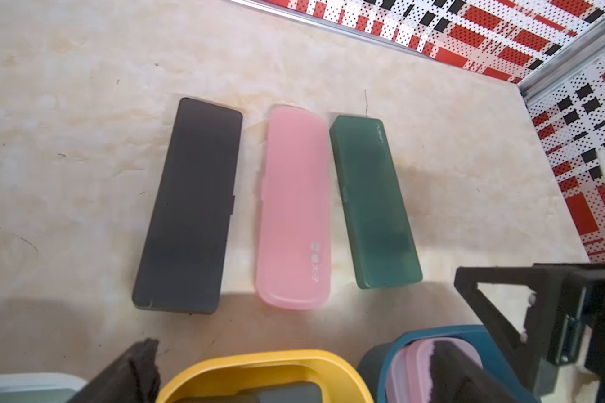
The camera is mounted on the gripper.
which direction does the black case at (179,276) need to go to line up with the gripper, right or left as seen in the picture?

right

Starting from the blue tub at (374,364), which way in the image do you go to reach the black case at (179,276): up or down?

up

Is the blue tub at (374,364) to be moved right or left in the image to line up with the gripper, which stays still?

left

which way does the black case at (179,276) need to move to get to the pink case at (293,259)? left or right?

right

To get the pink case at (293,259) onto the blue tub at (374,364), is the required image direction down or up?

down

